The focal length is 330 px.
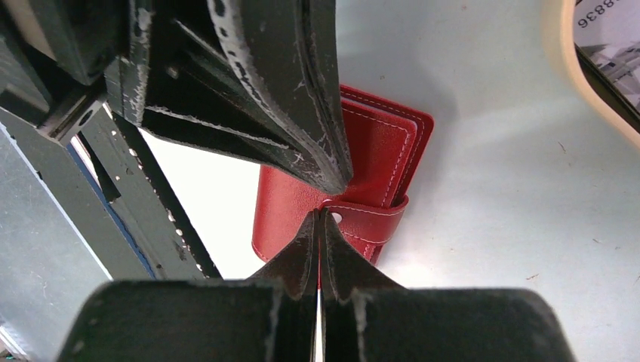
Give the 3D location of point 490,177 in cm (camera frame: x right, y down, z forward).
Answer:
(7.8, -0.2, 14.9)

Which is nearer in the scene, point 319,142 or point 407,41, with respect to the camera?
point 319,142

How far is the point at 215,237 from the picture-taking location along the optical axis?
0.24 m

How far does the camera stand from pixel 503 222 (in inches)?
6.19

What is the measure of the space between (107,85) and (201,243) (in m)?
0.18

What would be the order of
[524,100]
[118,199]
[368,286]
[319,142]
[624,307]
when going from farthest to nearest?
1. [118,199]
2. [624,307]
3. [524,100]
4. [319,142]
5. [368,286]

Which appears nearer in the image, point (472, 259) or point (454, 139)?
point (454, 139)

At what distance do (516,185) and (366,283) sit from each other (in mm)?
109

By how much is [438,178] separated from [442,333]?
0.448 ft

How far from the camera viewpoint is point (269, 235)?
0.579ft

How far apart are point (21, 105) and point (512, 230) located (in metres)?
0.19

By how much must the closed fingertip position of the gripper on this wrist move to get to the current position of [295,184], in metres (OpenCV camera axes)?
(-0.012, -0.015, 0.008)

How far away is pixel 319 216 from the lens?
5.31 inches

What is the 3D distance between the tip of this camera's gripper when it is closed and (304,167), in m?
0.04

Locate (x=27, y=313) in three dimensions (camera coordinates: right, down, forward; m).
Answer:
(-0.400, 0.179, 0.437)

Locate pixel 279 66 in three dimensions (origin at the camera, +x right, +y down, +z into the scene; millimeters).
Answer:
(-9, -24, 67)

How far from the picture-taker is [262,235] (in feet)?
0.59

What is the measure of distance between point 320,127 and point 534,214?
0.385ft

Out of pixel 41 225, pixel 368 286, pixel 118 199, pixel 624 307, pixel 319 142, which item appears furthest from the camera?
pixel 41 225

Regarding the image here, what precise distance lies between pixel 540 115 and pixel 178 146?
0.20m

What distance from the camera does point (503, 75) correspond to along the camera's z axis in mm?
130

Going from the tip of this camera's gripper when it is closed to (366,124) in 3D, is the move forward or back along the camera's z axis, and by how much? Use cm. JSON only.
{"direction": "back", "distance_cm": 2.0}

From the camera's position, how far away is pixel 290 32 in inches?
2.56

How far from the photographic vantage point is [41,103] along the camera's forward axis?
80 millimetres

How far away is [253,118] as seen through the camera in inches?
4.02

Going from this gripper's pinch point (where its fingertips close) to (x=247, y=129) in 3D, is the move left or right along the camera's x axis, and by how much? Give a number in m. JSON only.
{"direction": "left", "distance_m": 0.022}

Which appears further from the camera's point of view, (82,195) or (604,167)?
(82,195)
